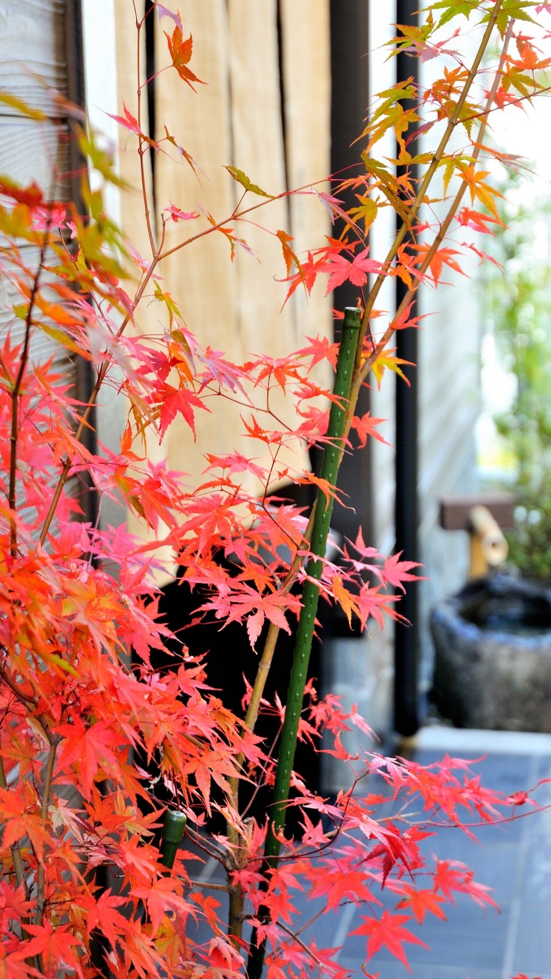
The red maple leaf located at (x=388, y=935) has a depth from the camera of 1.32 meters.
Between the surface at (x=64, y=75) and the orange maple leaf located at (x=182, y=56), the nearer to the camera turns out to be the orange maple leaf located at (x=182, y=56).
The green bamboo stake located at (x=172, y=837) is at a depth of 1.22 meters.
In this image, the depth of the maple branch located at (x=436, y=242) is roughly 1.27 meters.
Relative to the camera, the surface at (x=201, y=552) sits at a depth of 1.25 meters.
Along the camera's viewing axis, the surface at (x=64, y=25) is 1.51 meters out.
